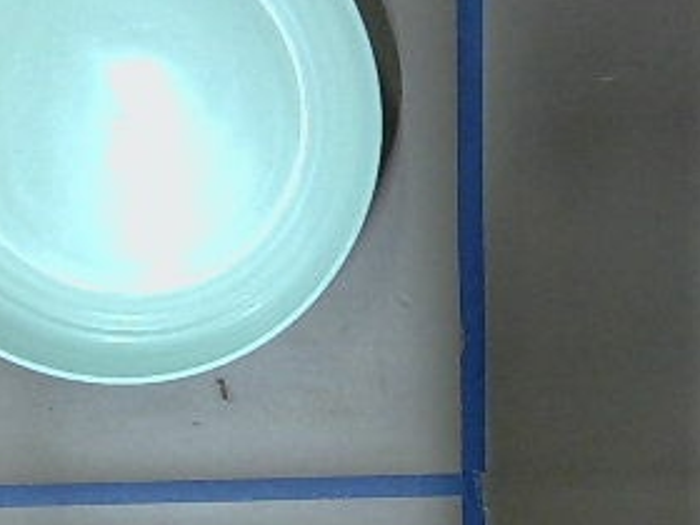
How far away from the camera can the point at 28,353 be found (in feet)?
1.524

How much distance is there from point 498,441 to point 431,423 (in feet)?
0.096

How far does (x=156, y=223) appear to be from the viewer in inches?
18.22

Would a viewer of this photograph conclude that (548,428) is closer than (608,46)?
No

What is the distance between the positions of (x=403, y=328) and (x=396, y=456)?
5.6cm

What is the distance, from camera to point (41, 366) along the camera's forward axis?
1.511 feet

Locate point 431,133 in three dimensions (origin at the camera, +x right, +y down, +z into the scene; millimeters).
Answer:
(31, -49, 450)

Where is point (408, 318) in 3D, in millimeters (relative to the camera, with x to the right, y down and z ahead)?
(24, 23, 471)

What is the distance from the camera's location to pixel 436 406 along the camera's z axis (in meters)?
0.480

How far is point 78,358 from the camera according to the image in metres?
0.467

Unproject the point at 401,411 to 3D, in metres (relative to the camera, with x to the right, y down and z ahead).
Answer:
(0.021, 0.062, 0.482)

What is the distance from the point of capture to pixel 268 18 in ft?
1.439

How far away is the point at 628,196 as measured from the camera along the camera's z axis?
1.484 ft

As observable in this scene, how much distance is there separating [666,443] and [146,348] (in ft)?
0.711

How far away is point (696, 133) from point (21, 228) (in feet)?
0.869

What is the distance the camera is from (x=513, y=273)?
463 mm

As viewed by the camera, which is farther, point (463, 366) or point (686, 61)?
point (463, 366)

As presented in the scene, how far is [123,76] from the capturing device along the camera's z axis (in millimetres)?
448

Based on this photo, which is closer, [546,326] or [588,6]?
[588,6]

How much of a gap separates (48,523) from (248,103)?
0.202 metres

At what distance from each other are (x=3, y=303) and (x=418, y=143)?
17.5 cm
